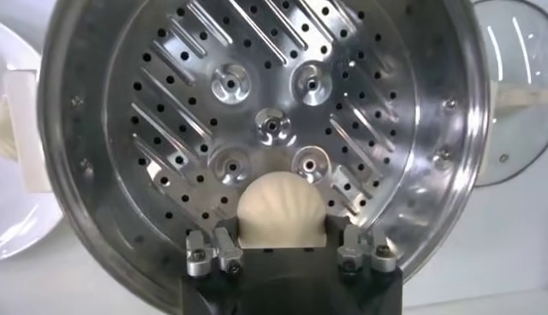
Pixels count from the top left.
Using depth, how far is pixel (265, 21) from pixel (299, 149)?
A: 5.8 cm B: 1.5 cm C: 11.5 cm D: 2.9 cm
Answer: C
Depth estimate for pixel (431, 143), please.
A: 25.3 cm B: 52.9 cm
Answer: A
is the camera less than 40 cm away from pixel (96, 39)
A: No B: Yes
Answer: B
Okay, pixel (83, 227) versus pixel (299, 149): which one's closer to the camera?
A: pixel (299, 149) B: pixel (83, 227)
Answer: B
